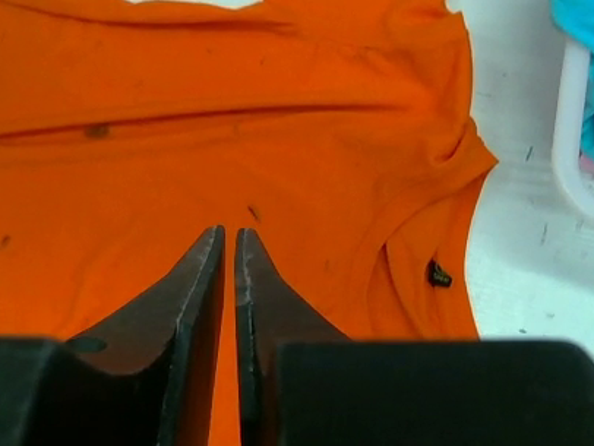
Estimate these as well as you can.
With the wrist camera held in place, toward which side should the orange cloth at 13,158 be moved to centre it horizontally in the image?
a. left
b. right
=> b
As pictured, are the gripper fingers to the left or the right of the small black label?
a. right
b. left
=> b
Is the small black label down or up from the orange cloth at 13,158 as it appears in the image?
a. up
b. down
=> b
